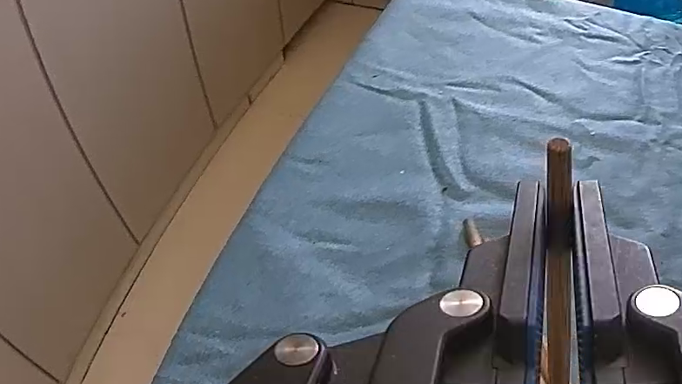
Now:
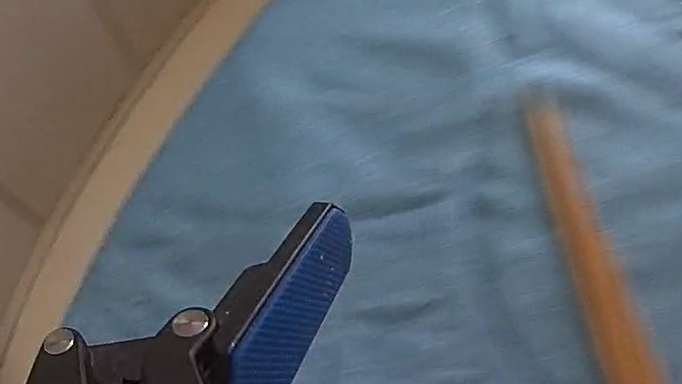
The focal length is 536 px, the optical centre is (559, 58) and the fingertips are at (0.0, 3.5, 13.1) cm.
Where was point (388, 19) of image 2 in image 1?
[355, 184]
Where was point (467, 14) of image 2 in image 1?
[414, 174]
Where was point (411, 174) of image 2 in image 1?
[386, 294]
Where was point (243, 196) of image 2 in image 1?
[266, 320]
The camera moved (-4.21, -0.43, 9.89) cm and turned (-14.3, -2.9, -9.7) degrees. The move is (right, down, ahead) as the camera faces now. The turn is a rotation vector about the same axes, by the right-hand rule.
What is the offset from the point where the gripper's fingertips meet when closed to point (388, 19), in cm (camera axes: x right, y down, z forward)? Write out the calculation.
In image 1: (355, 184)
Lens distortion: too large to triangulate
Depth ≈ 29.7 cm
Right of the camera ≈ -9.8 cm
Down from the camera ≈ -2.2 cm
Offset = (right, down, depth) - fingertips = (-9.8, -2.2, 29.7) - (0.0, 3.5, 13.1) = (-9.8, -5.7, 16.6) cm
Between the fingers? no
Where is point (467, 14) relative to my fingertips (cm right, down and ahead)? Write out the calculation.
In image 1: (414, 174)
Lens distortion: too large to triangulate
Depth ≈ 31.6 cm
Right of the camera = (x - centre x) · depth / focal length = (467 - 559) · 31.6 / 536 = -5.4 cm
Down from the camera = (y - centre y) · depth / focal length = (14 - 58) · 31.6 / 536 = -2.6 cm
Offset = (right, down, depth) - fingertips = (-5.4, -2.6, 31.6) - (0.0, 3.5, 13.1) = (-5.4, -6.1, 18.5) cm
Between the fingers? no
